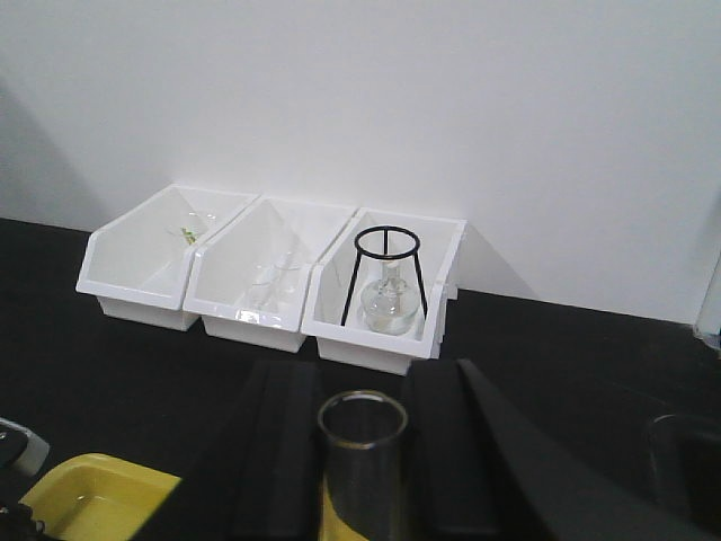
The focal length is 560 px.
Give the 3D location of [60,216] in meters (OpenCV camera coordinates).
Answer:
(-0.544, -0.068, 1.009)

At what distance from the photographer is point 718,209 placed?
67.4cm

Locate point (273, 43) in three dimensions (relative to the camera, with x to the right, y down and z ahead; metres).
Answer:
(-0.117, -0.280, 0.739)

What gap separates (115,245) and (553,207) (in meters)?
0.60

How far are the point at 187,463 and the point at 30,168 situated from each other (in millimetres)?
683

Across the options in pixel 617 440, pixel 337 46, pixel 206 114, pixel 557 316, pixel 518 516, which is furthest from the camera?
pixel 206 114

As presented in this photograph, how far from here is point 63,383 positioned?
2.162 feet

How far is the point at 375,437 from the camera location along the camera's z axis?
9.6 centimetres

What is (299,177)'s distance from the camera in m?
0.82

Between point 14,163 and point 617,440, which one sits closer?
point 617,440

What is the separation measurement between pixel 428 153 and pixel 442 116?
54mm

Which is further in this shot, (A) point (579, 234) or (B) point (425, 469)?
(A) point (579, 234)

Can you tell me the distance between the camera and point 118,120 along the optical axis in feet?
2.85

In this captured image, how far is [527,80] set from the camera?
66.8 centimetres

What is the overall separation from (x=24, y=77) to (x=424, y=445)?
3.319ft

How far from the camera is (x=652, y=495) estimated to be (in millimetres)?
523

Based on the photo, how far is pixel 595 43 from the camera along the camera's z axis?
0.63 m

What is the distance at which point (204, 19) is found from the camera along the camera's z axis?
0.75 metres

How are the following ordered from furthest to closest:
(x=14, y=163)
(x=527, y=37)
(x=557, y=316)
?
1. (x=14, y=163)
2. (x=557, y=316)
3. (x=527, y=37)

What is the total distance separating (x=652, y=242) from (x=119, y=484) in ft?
2.19

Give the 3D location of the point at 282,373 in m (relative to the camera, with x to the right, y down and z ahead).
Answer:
(-0.016, 0.024, 0.111)

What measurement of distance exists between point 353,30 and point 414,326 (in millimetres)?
383
